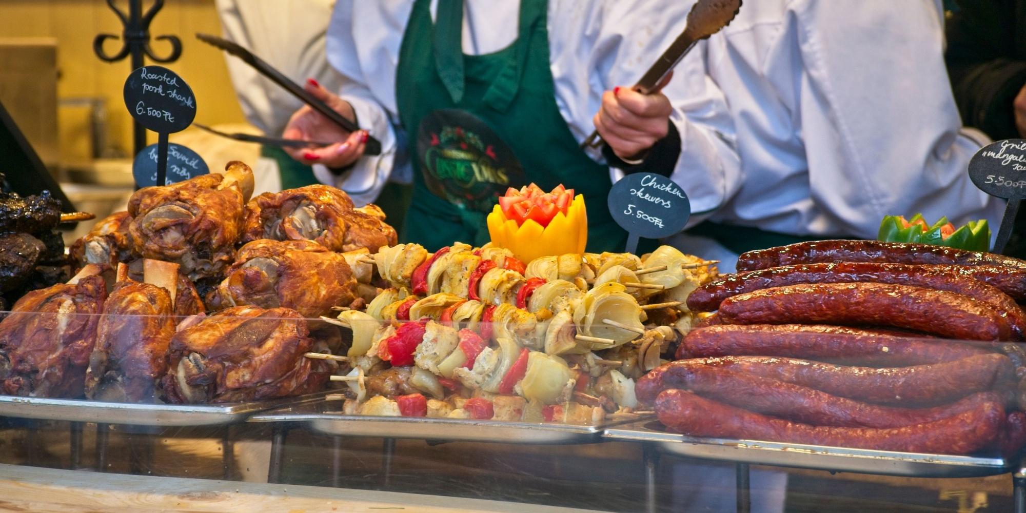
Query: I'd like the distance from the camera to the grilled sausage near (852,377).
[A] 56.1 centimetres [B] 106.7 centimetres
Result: [B] 106.7 centimetres
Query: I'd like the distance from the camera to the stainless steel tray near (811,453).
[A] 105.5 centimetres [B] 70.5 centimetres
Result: [A] 105.5 centimetres
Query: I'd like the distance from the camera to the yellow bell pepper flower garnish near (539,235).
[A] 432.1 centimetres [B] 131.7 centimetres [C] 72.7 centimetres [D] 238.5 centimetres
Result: [B] 131.7 centimetres
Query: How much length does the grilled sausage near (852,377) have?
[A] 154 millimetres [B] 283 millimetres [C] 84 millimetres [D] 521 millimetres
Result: [B] 283 millimetres
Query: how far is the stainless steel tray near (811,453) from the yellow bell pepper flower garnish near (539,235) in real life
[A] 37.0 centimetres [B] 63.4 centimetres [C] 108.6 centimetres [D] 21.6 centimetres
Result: [A] 37.0 centimetres
